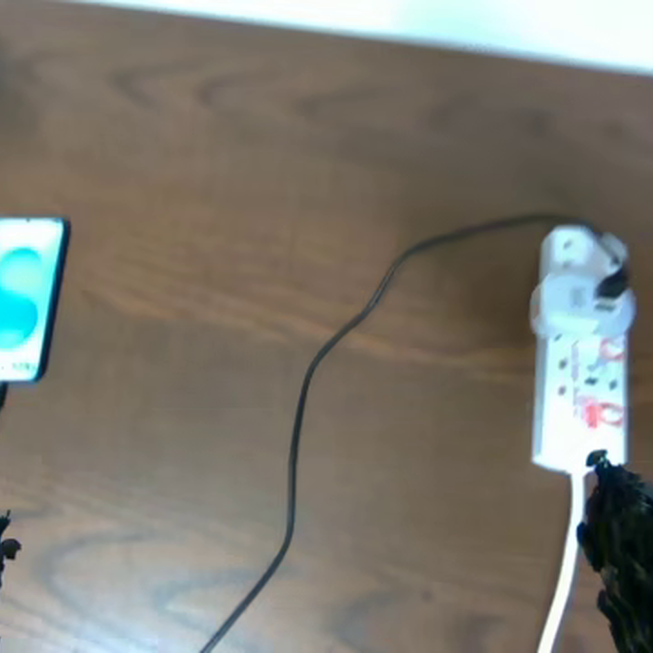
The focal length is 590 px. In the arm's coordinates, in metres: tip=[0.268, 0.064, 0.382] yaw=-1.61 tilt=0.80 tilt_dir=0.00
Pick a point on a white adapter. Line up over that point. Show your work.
White adapter: pixel (583, 320)
Spot straight below the gripper: (288, 550)
Gap right in the picture ≈ 0.226 m
Gap up in the picture ≈ 0.165 m
Picture right, in the arm's axes = (cos(yaw), sin(yaw)) = (cos(-1.61), sin(-1.61)) = (-0.039, -0.999)
Picture up, in the arm's axes = (-sin(yaw), cos(yaw)) = (0.999, -0.039)
Move = gap right * picture right + gap up * picture up = 0.226 * (-0.039, -0.999) + 0.165 * (0.999, -0.039) = (0.156, -0.232) m
Target = tip + move = (0.268, 0.064) + (0.156, -0.232) = (0.424, -0.168) m
Distance to move = sqrt(0.156^2 + (-0.232)^2) = 0.280 m
Lined up to begin with (within 0.02 m)? 0.280 >= 0.02, so no
